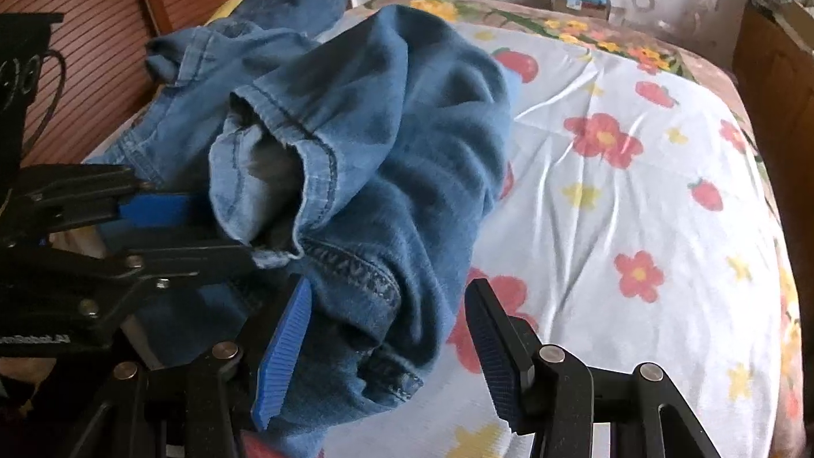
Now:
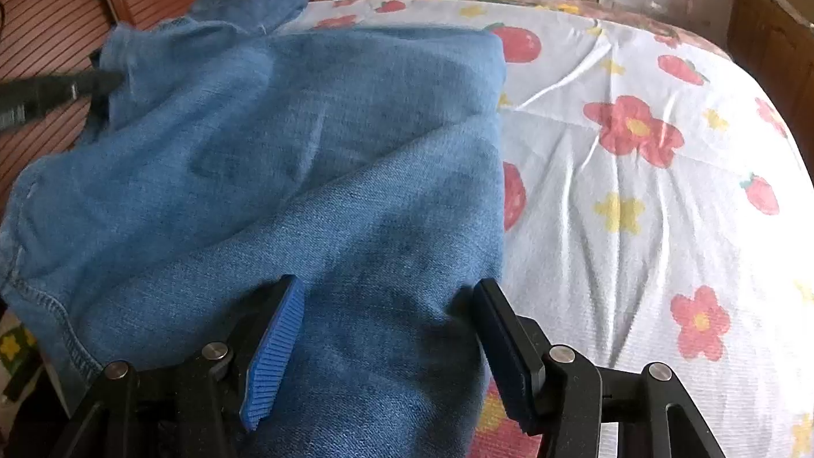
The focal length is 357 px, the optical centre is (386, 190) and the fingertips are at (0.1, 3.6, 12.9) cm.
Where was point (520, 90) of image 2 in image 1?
[516, 104]
